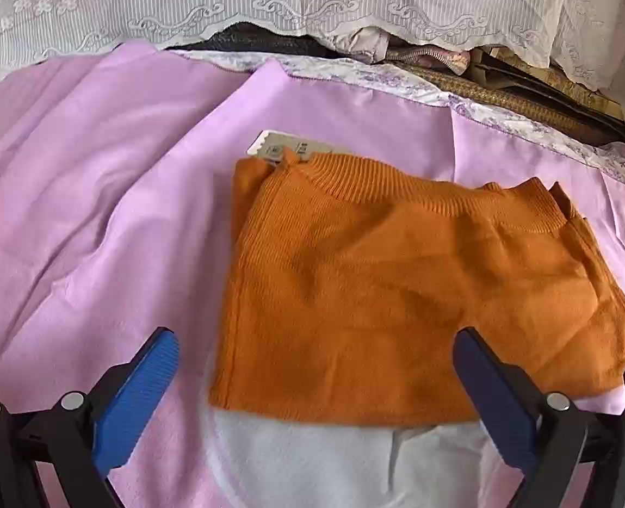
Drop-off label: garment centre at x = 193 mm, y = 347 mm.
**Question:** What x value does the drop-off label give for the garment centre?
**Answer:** The label gives an x value of 193 mm.

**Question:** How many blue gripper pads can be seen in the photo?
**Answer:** There are two blue gripper pads.

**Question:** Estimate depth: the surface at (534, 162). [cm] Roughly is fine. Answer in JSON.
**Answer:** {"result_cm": 33}

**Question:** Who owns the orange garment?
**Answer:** The photo can't show who owns the orange garment.

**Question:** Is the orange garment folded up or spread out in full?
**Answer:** Folded up

